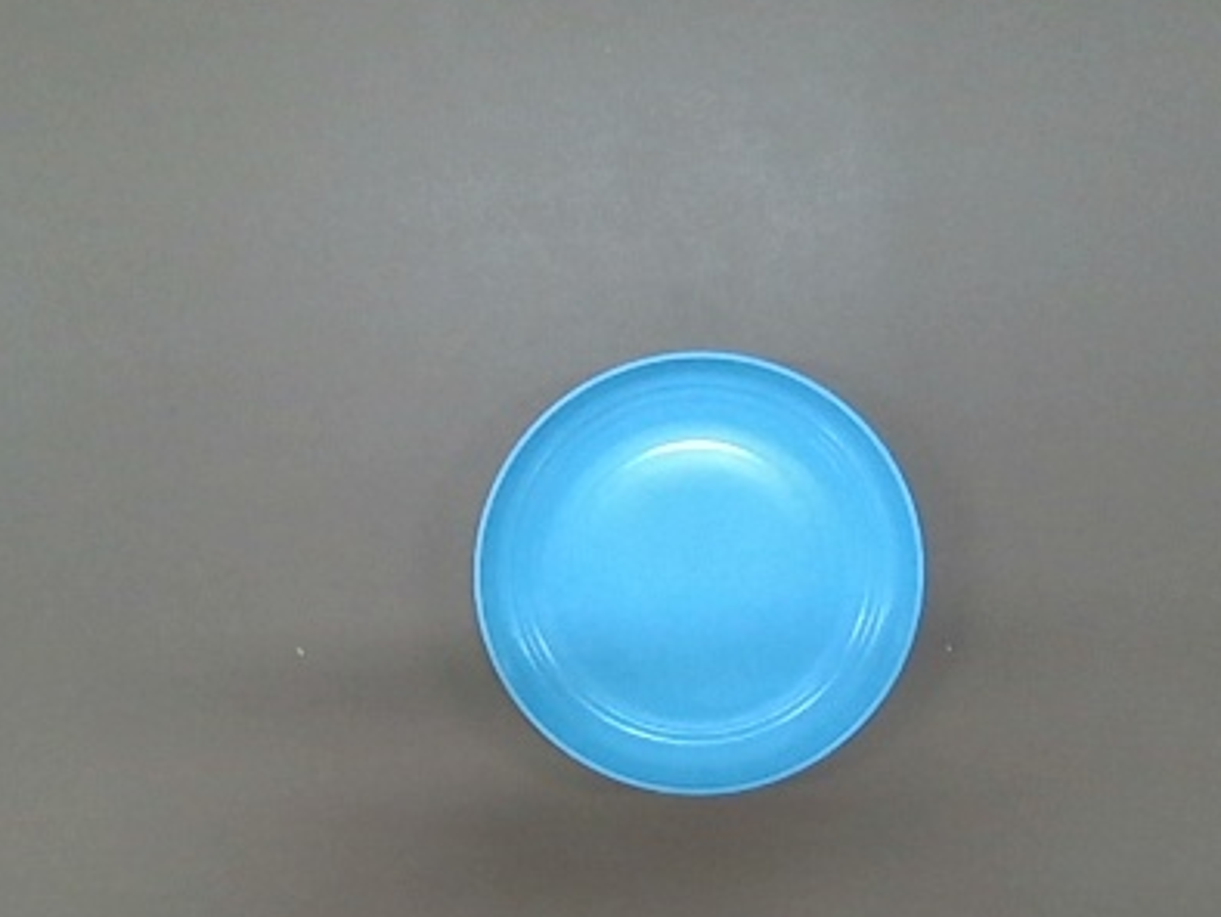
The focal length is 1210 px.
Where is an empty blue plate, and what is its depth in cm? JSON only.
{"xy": [701, 574], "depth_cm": 54.6}
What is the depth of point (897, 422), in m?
0.537
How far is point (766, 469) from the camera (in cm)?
53.7
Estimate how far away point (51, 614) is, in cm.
56.8
